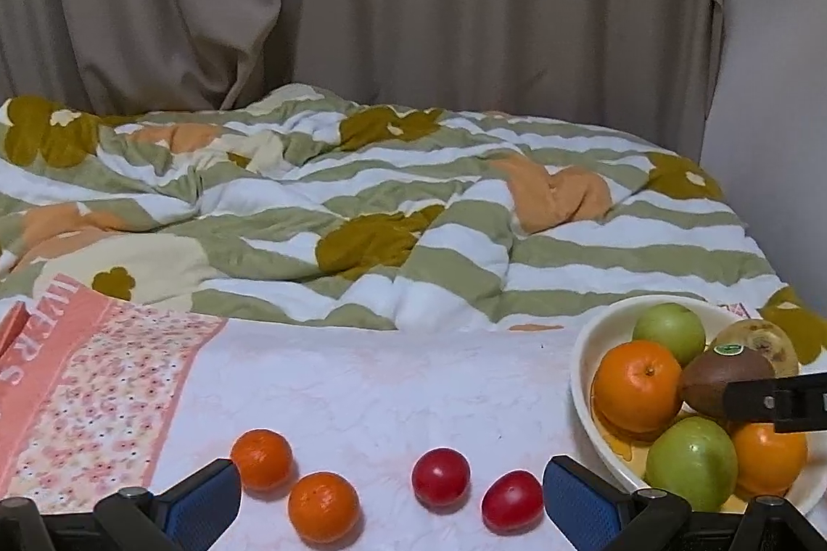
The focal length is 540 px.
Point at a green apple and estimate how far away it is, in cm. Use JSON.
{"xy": [691, 460], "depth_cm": 25.1}
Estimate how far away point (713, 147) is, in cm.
114.4
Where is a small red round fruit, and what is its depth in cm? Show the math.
Pixel: (442, 473)
Opposite edges: (441, 448), (441, 507)
Size in the image = 507 - 448 = 59 px
Actual size ≈ 3.2 cm
Depth = focal length × actual size / size in the image = 540 × 3.2 / 59 = 29.3 cm
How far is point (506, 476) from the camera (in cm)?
28.2
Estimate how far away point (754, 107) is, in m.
0.940
